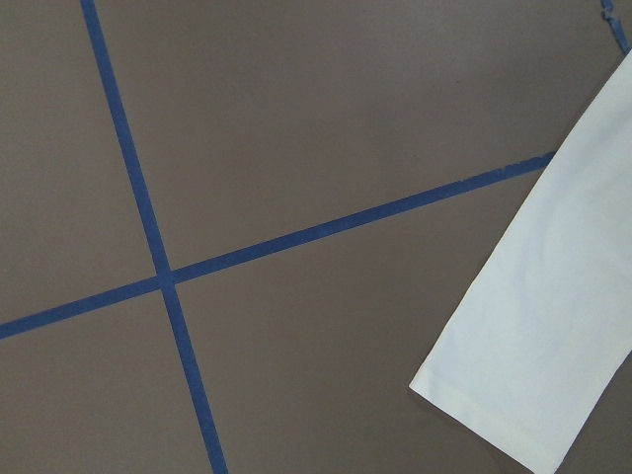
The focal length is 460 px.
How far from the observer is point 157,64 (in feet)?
1.180

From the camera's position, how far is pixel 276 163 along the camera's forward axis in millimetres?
355

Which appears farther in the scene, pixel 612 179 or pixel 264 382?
pixel 612 179

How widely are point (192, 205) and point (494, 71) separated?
265 millimetres

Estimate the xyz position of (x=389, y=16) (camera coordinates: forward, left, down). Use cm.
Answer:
(37.5, -6.0, -18.3)

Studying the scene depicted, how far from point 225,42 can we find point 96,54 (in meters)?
0.101

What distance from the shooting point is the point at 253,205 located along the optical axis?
1.147 feet

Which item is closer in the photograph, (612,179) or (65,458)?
(65,458)

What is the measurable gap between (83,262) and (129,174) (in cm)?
7.3

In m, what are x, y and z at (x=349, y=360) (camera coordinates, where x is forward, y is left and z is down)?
(0.338, -0.024, 0.089)

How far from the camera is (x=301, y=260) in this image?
1.135ft

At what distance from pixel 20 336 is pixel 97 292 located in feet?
0.201

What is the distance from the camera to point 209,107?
1.173ft

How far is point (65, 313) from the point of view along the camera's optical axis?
1.087 feet

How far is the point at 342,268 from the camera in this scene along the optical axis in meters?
0.347

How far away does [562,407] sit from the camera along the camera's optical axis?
339 millimetres

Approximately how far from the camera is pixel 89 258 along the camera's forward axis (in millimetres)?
338

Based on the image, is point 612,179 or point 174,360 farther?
point 612,179

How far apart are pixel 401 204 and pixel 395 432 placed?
16.8cm

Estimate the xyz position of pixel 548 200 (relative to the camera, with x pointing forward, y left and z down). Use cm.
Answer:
(35.8, -18.1, -3.0)

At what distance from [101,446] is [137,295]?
108 millimetres
